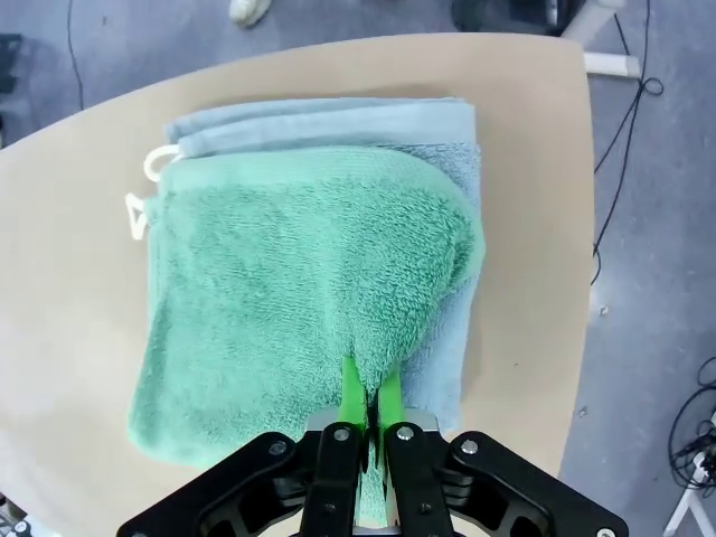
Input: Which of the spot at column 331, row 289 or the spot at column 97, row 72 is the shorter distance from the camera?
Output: The spot at column 331, row 289.
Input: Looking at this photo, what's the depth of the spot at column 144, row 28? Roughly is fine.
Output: 1.12 m.
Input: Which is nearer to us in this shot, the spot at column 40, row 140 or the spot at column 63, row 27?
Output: The spot at column 40, row 140.
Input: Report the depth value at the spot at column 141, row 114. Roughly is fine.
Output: 0.23 m.
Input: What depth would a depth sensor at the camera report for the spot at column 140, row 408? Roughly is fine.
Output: 0.20 m.
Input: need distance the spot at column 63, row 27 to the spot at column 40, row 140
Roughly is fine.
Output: 1.72 m.
